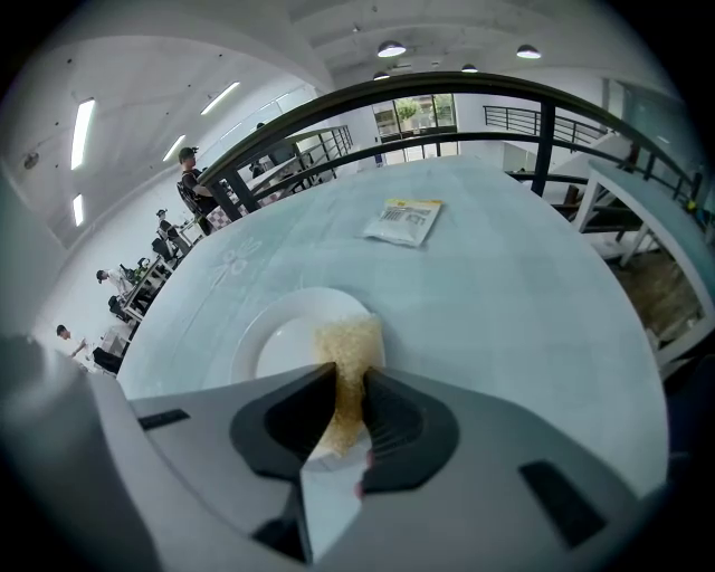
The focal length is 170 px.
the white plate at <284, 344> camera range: 0.162 m
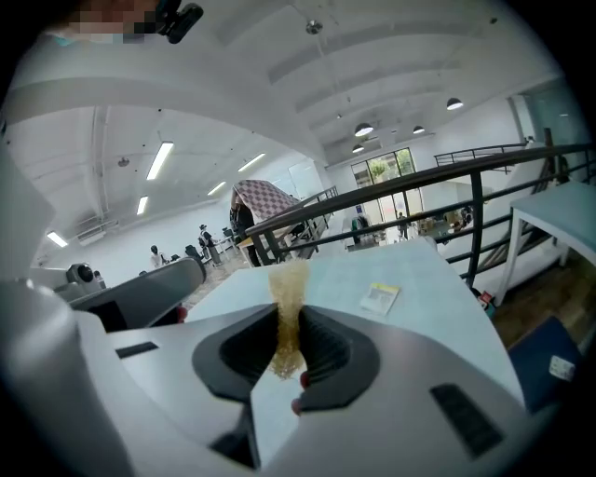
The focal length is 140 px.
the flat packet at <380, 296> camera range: 0.358 m
